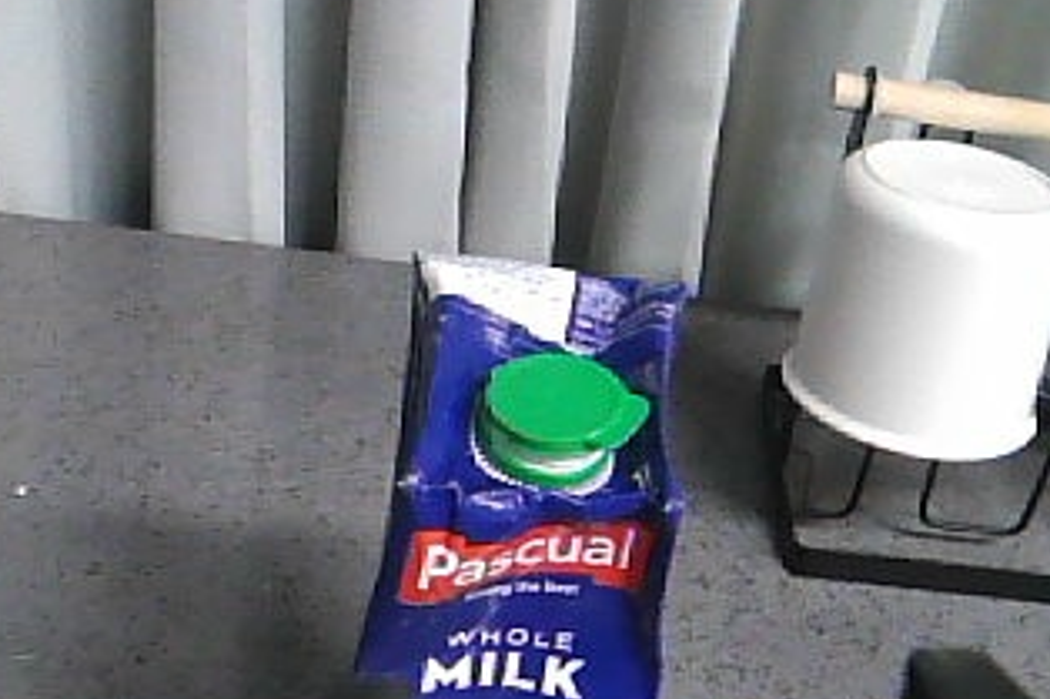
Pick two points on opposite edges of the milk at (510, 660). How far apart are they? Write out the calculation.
Physical span ≈ 6.7 cm
Opposite edges: (364, 643), (659, 678)
Apparent span = √((659 − 364)² + (678 − 643)²) = 297 px
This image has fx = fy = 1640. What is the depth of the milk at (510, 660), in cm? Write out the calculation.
Distance from the camera = focal length × physical span / apparent span = 1640 × 6.7 / 297 = 37.0 cm
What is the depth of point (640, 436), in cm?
35.7
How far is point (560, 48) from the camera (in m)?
0.735
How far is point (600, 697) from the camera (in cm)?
37.6
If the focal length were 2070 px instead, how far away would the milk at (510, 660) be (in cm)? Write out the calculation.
Distance from the camera = focal length × physical span / apparent span = 2070 × 6.7 / 297 = 46.7 cm
